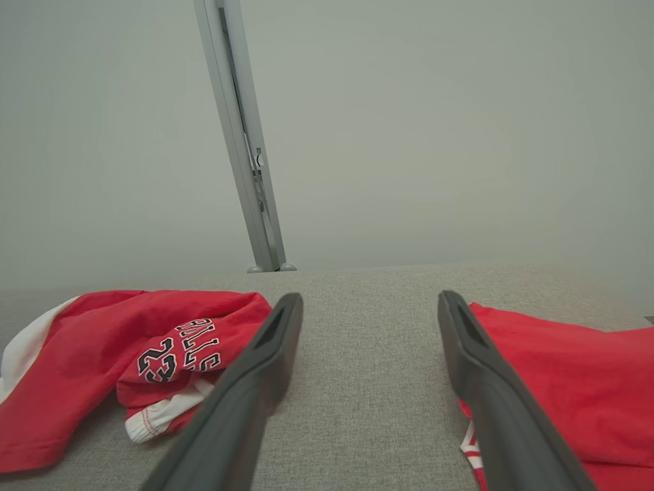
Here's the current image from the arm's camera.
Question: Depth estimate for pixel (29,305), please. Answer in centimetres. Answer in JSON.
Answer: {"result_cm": 48.2}

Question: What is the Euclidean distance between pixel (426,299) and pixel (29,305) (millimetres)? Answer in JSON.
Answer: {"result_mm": 526}

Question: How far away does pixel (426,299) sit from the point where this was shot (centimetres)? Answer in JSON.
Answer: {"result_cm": 38.1}

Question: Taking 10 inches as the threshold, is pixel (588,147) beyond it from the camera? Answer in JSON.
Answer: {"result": true}

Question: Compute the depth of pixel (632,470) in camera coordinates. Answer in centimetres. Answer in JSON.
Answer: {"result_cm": 16.5}

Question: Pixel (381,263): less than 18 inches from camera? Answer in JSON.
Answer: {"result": false}

